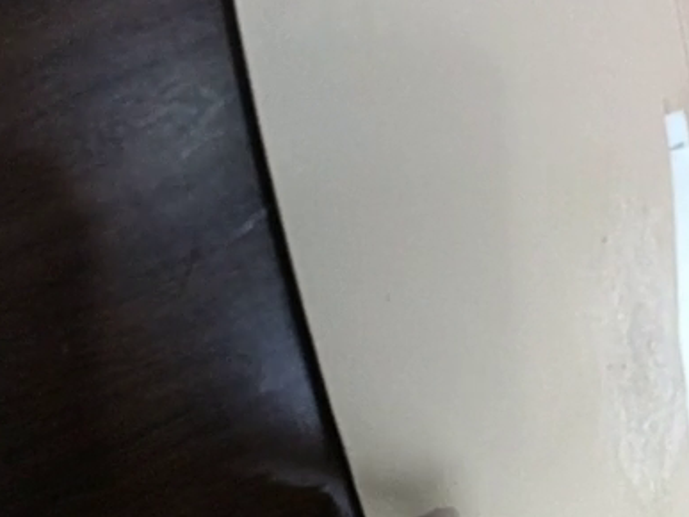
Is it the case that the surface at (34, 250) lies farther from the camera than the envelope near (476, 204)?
No
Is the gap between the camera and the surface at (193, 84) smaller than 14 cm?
Yes
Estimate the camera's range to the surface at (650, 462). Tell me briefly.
That's 12.6 cm.
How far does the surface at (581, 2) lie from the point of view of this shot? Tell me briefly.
The surface at (581, 2) sits about 10.8 cm away.
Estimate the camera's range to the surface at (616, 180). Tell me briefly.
Close to 11.4 cm.
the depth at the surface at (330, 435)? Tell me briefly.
9.5 cm from the camera.
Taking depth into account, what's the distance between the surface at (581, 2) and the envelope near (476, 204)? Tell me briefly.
Just about 5.0 cm.
